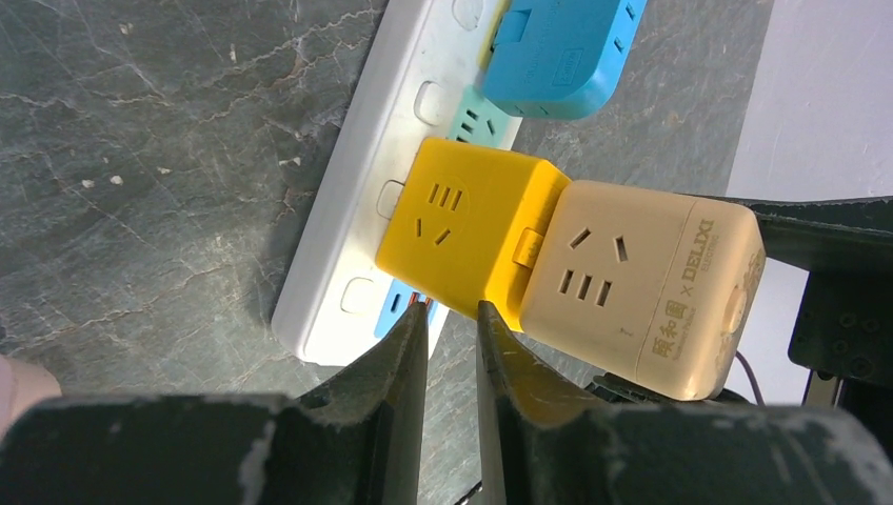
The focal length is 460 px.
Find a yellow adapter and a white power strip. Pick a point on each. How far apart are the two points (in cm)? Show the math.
Yellow adapter: pixel (478, 199), depth ≈ 16.0 cm
White power strip: pixel (435, 32), depth ≈ 17.6 cm
Offset in the image plane ≈ 6.9 cm
Depth offset = 17.6 − 16.0 = 1.6 cm
Total distance = √(offset in the image plane² + depth offset²) = √(6.9² + 1.6²) = 7.1 cm
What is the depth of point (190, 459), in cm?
3.1
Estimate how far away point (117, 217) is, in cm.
14.5
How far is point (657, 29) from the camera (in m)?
0.361
